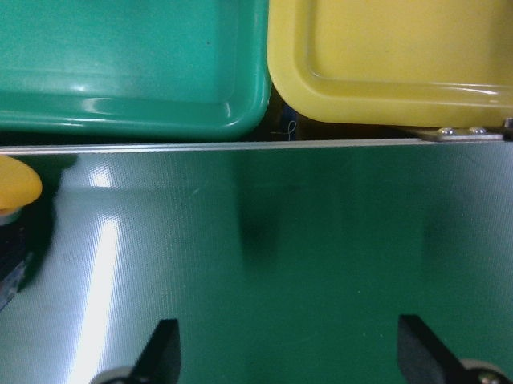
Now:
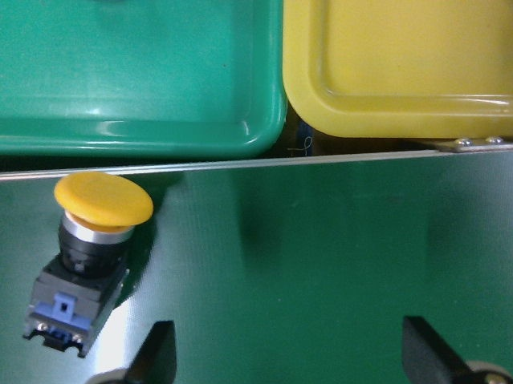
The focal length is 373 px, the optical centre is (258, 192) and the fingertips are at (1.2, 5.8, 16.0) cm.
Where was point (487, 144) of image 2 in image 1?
[470, 134]
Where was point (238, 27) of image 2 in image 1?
[224, 3]
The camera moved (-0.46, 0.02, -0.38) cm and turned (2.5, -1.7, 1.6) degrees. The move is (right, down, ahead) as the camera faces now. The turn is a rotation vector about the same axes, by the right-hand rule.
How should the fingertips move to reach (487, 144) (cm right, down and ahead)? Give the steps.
Same point in image 1: (470, 134)
Lens distortion: small
Without the rotation = (470, 134) rotated by (-2.5, 1.7, -1.6) degrees = (482, 144)
Parallax in x = 482 - 487 = -5 px, too small to triangulate
Depth ≈ 17.6 cm
Right of the camera = (x - centre x) · depth / focal length = (487 - 258) · 17.6 / 373 = 10.8 cm
Down from the camera = (y - centre y) · depth / focal length = (144 - 192) · 17.6 / 373 = -2.3 cm
From the fingertips = (right, down, depth) - fingertips = (10.8, -2.3, 17.6) - (1.2, 5.8, 16.0) = (9.6, -8.1, 1.6) cm
If I closed now, would that point be between the fingertips? no
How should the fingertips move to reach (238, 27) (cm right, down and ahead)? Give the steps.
Same point in image 1: (224, 3)
Lens distortion: small
Without the rotation = (224, 3) rotated by (-2.5, 1.7, -1.6) degrees = (231, 24)
Parallax in x = 231 - 238 = -7 px, too small to triangulate
Depth ≈ 22.7 cm
Right of the camera = (x - centre x) · depth / focal length = (238 - 258) · 22.7 / 373 = -1.2 cm
Down from the camera = (y - centre y) · depth / focal length = (27 - 192) · 22.7 / 373 = -10.0 cm
From the fingertips = (right, down, depth) - fingertips = (-1.2, -10.0, 22.7) - (1.2, 5.8, 16.0) = (-2.4, -15.8, 6.7) cm
If I closed now, would that point be between the fingertips? no
